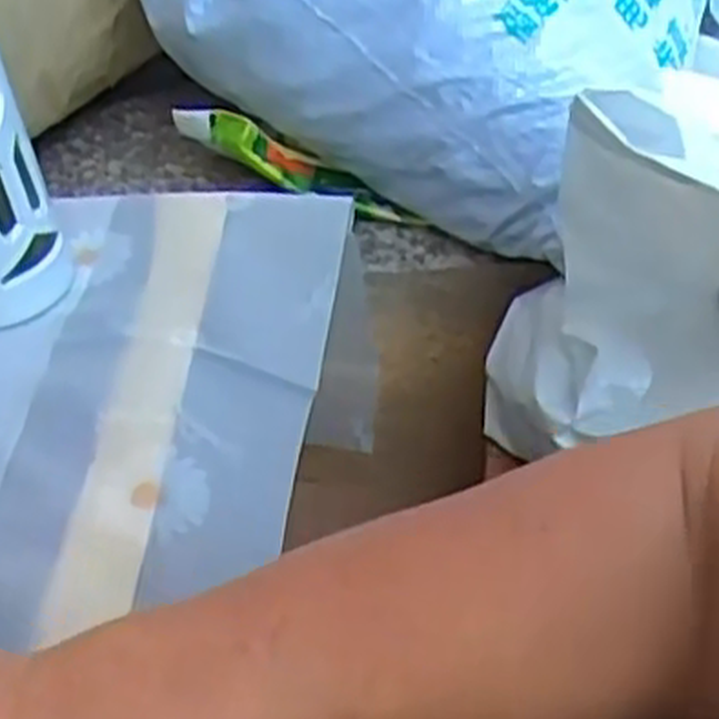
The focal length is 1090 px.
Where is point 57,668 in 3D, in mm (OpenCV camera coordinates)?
(-88, 90, 316)

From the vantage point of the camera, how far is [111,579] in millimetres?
420

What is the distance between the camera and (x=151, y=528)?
434 millimetres

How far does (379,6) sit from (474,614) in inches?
17.20

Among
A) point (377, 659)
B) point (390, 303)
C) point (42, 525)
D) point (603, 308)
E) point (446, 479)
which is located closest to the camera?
point (377, 659)

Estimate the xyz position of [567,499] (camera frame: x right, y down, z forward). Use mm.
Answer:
(61, 41, 319)

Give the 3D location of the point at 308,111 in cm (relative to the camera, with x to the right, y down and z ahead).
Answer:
(-3.3, -15.8, 69.4)

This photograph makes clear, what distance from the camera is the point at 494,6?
62.2 centimetres

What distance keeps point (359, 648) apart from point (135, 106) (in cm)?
71.8

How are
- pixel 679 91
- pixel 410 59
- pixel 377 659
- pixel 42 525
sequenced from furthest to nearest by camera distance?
pixel 410 59 → pixel 679 91 → pixel 42 525 → pixel 377 659

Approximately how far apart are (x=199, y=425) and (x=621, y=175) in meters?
0.217

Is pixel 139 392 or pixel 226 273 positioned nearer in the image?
pixel 139 392

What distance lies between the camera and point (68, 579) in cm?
42.1

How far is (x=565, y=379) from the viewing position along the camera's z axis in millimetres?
610

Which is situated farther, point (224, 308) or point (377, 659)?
point (224, 308)

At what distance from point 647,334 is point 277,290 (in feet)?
0.625

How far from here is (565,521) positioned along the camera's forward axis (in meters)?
0.315

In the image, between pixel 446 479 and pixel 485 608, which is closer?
pixel 485 608

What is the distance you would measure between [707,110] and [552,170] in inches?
4.97

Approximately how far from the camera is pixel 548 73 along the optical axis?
61.8cm

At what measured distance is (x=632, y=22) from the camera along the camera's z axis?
643mm

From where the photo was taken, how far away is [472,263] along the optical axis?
705mm
